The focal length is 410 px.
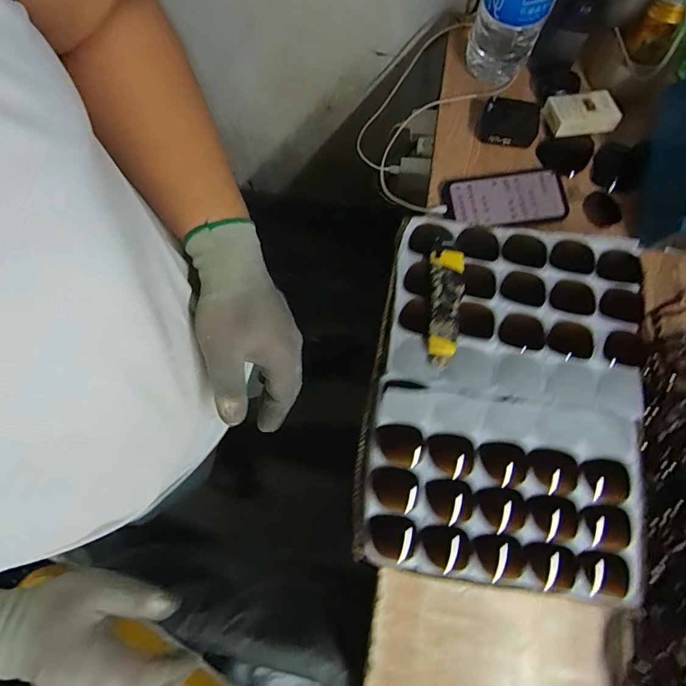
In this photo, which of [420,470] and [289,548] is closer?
[420,470]

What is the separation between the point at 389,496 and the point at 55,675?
0.337m

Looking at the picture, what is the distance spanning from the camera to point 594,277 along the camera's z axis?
50.8cm

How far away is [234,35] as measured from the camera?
84.7 centimetres

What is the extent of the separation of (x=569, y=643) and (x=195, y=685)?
0.420m

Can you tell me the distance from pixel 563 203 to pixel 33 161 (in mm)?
614

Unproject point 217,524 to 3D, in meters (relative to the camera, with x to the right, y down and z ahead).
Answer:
(-0.367, 0.529, 1.197)

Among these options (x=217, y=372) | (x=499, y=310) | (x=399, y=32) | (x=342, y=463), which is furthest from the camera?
(x=342, y=463)

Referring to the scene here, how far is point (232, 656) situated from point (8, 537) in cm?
38.6

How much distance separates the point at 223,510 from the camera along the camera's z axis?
4.042ft

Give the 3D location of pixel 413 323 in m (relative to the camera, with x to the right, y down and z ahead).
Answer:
(0.085, -0.024, 0.492)

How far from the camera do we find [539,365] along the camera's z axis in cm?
48.6

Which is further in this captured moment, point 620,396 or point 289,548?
point 289,548

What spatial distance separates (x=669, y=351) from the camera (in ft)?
1.682

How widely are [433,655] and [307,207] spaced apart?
1.078 metres

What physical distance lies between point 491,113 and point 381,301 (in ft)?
2.286

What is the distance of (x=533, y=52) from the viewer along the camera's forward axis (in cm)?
61.0

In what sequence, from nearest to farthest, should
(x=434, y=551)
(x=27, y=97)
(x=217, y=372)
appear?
(x=27, y=97), (x=217, y=372), (x=434, y=551)

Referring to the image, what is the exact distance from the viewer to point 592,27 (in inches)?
21.73

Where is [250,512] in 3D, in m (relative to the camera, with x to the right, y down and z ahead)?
(-0.281, 0.511, 1.239)

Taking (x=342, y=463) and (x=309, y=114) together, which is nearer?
(x=309, y=114)

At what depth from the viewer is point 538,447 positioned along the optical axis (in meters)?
0.462

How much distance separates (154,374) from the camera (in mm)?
281
